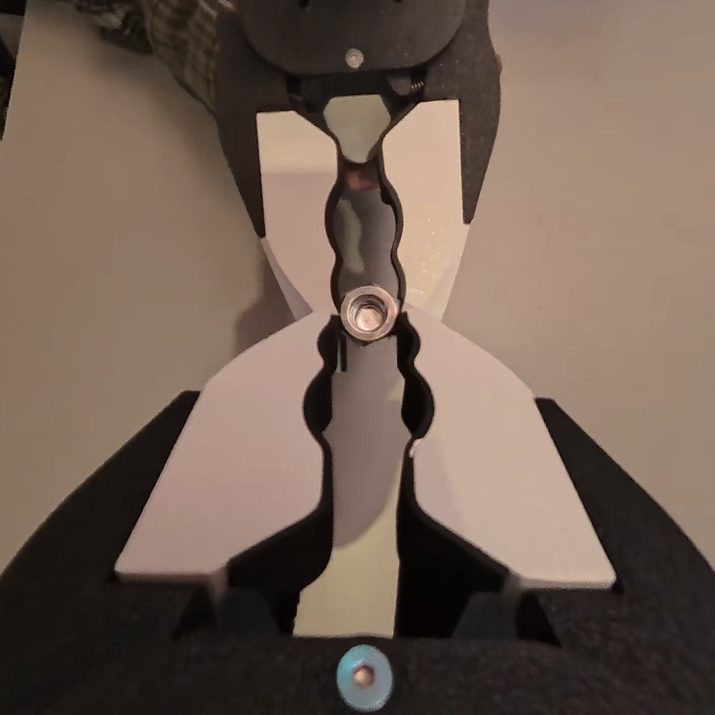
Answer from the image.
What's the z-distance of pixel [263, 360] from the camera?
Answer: 4.1 in
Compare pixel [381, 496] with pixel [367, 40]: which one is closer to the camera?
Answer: pixel [367, 40]
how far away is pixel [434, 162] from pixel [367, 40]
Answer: 1.7 in
